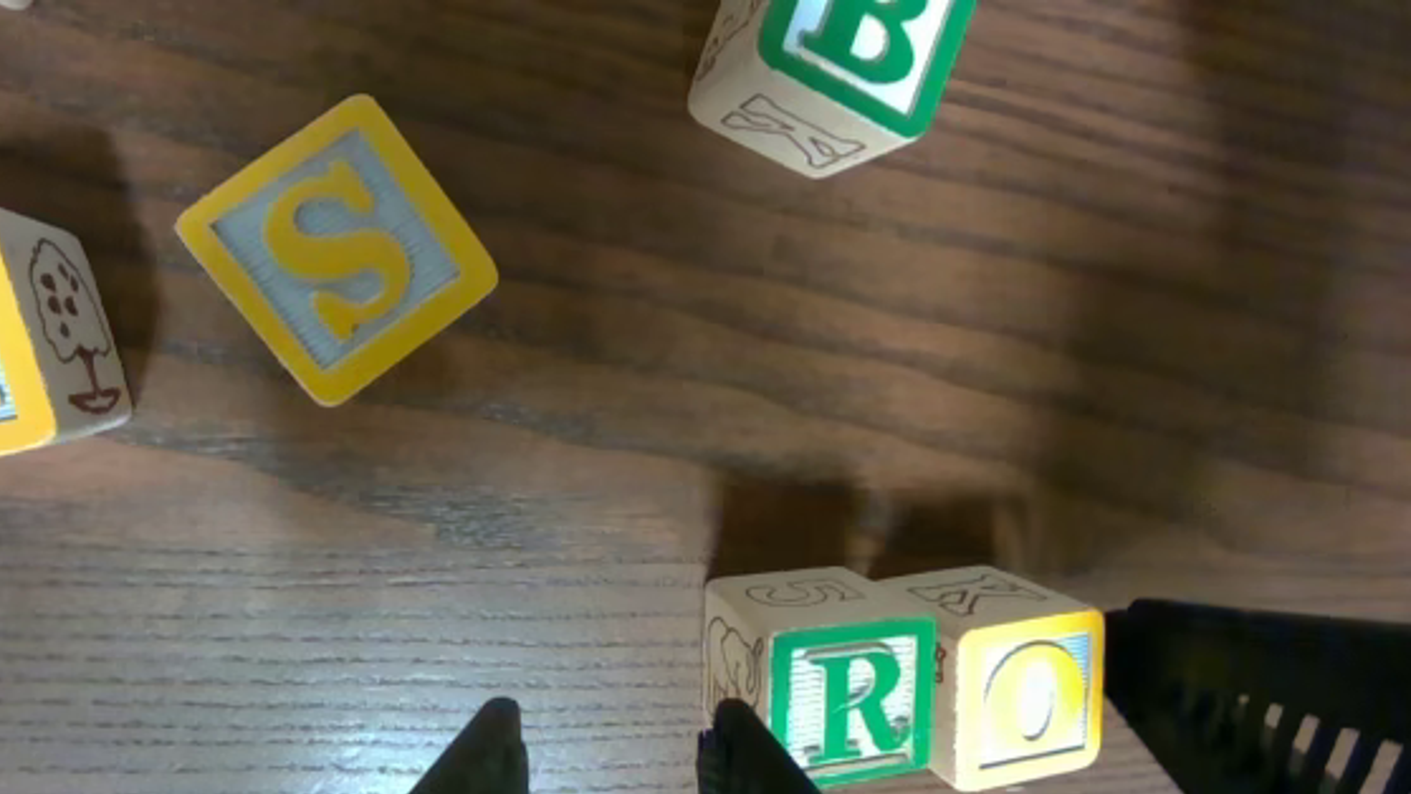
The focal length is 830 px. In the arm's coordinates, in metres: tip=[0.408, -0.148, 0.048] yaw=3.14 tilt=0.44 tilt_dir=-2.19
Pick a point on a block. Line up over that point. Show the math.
Block: at (329, 238)
Going straight down, the gripper lands at: (520, 612)
Error right in the picture ≈ -0.030 m
Error up in the picture ≈ 0.060 m
Picture right, in the arm's axes = (cos(yaw), sin(yaw)) = (cos(3.14), sin(3.14)) = (-1.000, 0.002)
Picture up, in the arm's axes = (-sin(yaw), cos(yaw)) = (-0.002, -1.000)
Move = error right * picture right + error up * picture up = -0.030 * (-1.000, 0.002) + 0.060 * (-0.002, -1.000) = (0.030, -0.060) m
Goal = tip + move = (0.408, -0.148) + (0.030, -0.060) = (0.438, -0.208) m
Length of the move = sqrt(0.030^2 + (-0.060)^2) = 0.067 m
Lined up already (within 0.02 m)? 0.067 >= 0.02, so no
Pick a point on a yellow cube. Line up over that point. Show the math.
Yellow cube: at (1020, 635)
Going straight down, the gripper lands at: (520, 612)
Error right in the picture ≈ 0.080 m
Error up in the picture ≈ -0.001 m
Picture right, in the arm's axes = (cos(yaw), sin(yaw)) = (cos(3.14), sin(3.14)) = (-1.000, 0.002)
Picture up, in the arm's axes = (-sin(yaw), cos(yaw)) = (-0.002, -1.000)
Move = error right * picture right + error up * picture up = 0.080 * (-1.000, 0.002) + (-0.001) * (-0.002, -1.000) = (-0.080, 0.001) m
Goal = tip + move = (0.408, -0.148) + (-0.080, 0.001) = (0.328, -0.147) m
Length of the move = sqrt((-0.080)^2 + 0.001^2) = 0.080 m
Lined up already (within 0.02 m)? 0.080 >= 0.02, so no
